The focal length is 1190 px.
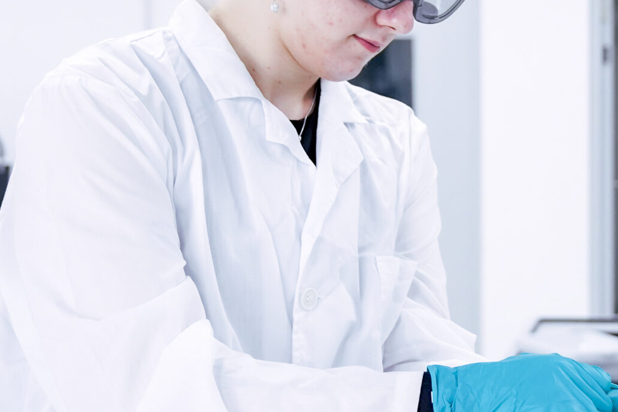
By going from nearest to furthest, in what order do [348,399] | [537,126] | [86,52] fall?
[348,399]
[86,52]
[537,126]

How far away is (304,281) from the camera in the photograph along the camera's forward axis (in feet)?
4.21

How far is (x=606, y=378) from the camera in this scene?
3.68 feet

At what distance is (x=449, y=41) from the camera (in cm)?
442

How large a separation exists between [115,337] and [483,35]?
11.0ft

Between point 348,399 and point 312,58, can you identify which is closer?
point 348,399

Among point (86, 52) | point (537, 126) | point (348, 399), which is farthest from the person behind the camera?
point (537, 126)

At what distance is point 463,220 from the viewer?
445 cm

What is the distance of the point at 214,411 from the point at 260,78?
18.7 inches

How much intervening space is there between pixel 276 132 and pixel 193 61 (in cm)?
12

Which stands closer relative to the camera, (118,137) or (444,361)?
(118,137)

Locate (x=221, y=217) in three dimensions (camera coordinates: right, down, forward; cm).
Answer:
(-9, 1, 127)

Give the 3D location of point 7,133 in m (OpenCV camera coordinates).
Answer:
(-1.15, -0.28, 4.71)

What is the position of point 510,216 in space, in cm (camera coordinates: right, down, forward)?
(73, 4, 425)

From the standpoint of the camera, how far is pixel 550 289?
4246 millimetres

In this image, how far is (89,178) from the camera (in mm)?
1119

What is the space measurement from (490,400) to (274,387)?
0.19 meters

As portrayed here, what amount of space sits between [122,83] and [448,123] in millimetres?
3316

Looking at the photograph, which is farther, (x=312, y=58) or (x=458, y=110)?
(x=458, y=110)

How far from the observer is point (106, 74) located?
1218mm

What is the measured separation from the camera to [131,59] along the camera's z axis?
50.2 inches

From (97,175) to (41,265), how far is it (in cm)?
10

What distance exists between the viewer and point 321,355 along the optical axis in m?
1.28
